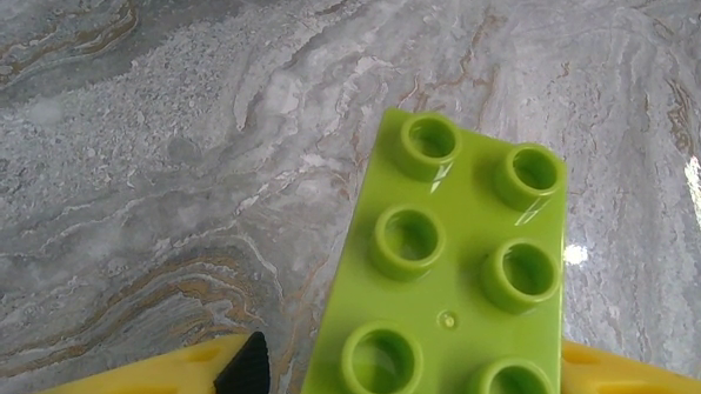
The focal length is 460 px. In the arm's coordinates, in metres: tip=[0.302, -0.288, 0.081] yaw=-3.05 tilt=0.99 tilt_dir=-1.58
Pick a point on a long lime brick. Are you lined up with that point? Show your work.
Long lime brick: pixel (453, 316)
Going straight down, the gripper lands at: (388, 360)
Gap right in the picture ≈ 0.005 m
Gap up in the picture ≈ 0.001 m
Picture right, in the arm's axes = (cos(yaw), sin(yaw)) = (cos(-3.05), sin(-3.05)) = (-0.996, -0.091)
Picture up, in the arm's axes = (-sin(yaw), cos(yaw)) = (0.091, -0.996)
Move = gap right × picture right + gap up × picture up = 0.005 × (-0.996, -0.091) + 0.001 × (0.091, -0.996) = (-0.005, -0.001) m
New position = tip + move = (0.302, -0.288) + (-0.005, -0.001) = (0.297, -0.289) m
Distance to move = √((-0.005)² + (-0.001)²) = 0.005 m
Lined up (within 0.02 m)? 0.005 < 0.02, so yes
